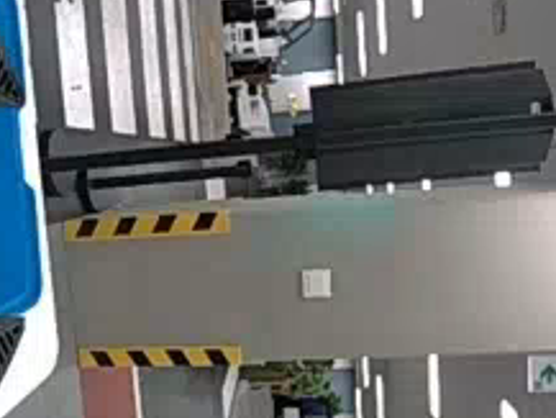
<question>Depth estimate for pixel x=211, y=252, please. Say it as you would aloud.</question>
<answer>Eight feet</answer>
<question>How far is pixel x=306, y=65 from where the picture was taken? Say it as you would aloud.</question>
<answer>Thirty-nine feet</answer>
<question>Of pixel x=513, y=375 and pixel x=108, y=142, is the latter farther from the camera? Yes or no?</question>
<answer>No</answer>
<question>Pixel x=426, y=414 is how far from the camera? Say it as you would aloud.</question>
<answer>Twenty-four feet</answer>
